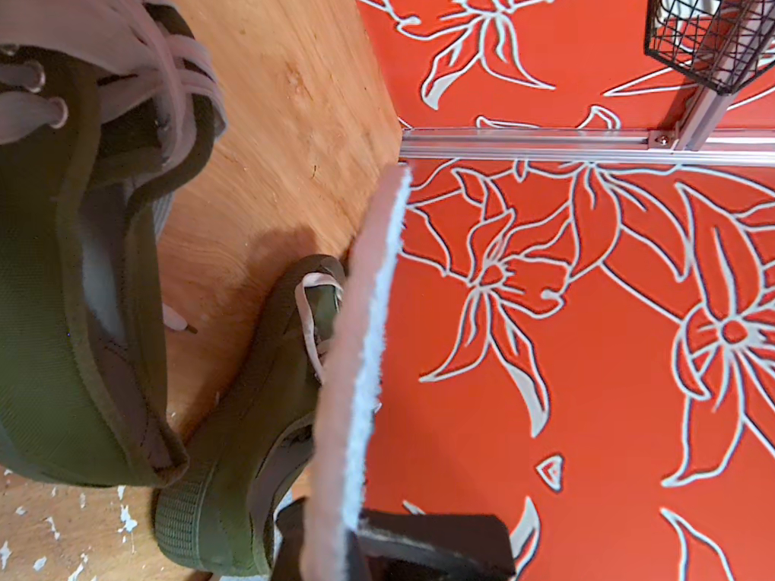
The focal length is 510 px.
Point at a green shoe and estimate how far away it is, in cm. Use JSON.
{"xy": [252, 447], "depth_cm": 31.0}
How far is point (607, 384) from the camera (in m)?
0.688
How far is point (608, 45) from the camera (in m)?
0.594
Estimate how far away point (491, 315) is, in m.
0.763
